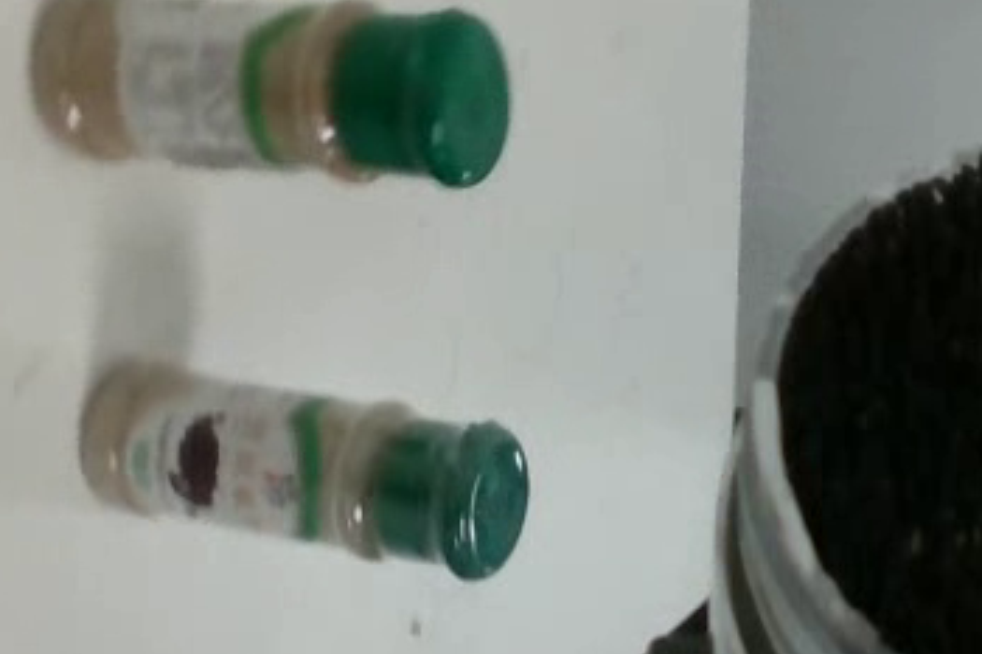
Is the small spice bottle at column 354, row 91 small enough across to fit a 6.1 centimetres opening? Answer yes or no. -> Yes.
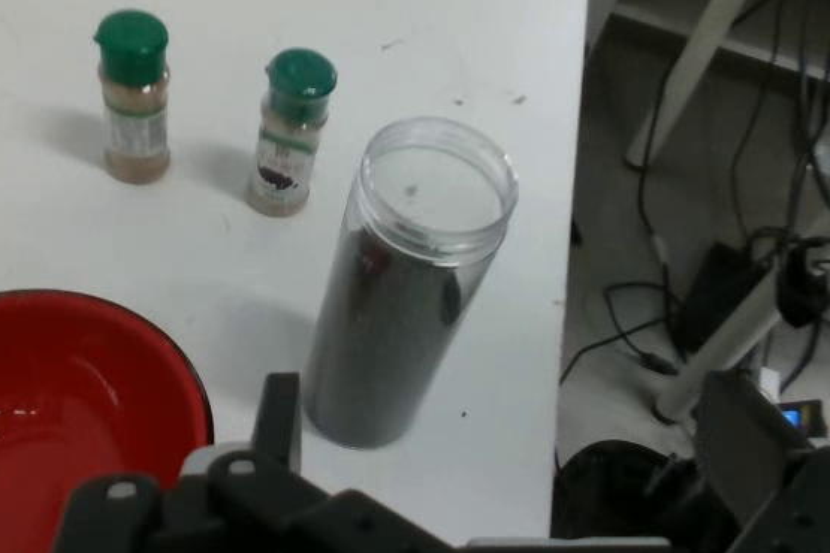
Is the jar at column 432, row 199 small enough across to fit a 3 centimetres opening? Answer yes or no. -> No.
